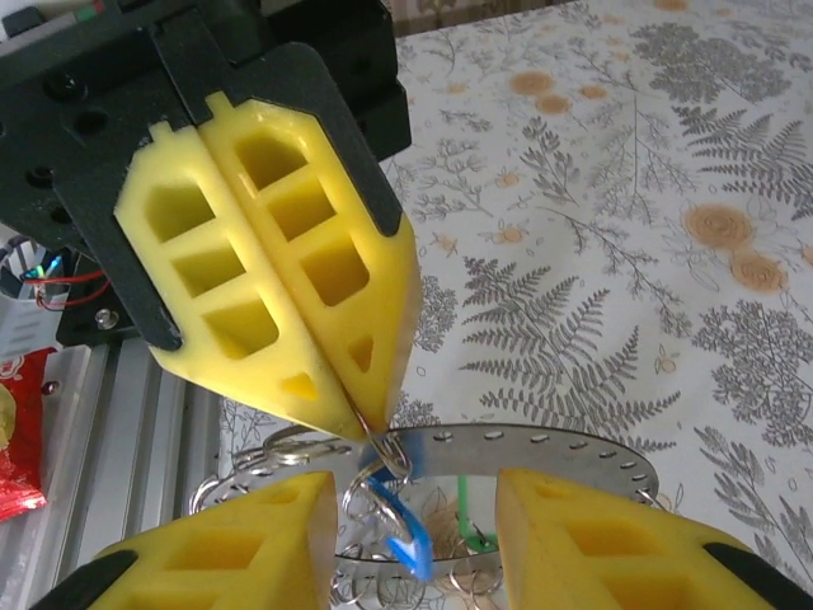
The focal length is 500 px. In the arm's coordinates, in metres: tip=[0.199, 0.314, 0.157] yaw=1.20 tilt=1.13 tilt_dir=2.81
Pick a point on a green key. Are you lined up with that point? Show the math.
Green key: at (477, 542)
Where the gripper would land if lowered straight down: below the picture
Error right in the picture ≈ 0.014 m
Error up in the picture ≈ 0.025 m
Picture right, in the arm's axes = (cos(yaw), sin(yaw)) = (cos(1.20), sin(1.20)) = (0.362, 0.932)
Picture up, in the arm's axes = (-sin(yaw), cos(yaw)) = (-0.932, 0.362)
Move = error right * picture right + error up * picture up = 0.014 * (0.362, 0.932) + 0.025 * (-0.932, 0.362) = (-0.018, 0.022) m
Goal = tip + move = (0.199, 0.314) + (-0.018, 0.022) = (0.181, 0.336) m
Length of the move = sqrt((-0.018)^2 + 0.022^2) = 0.028 m
Lined up (within 0.02 m)? 0.028 >= 0.02, so no
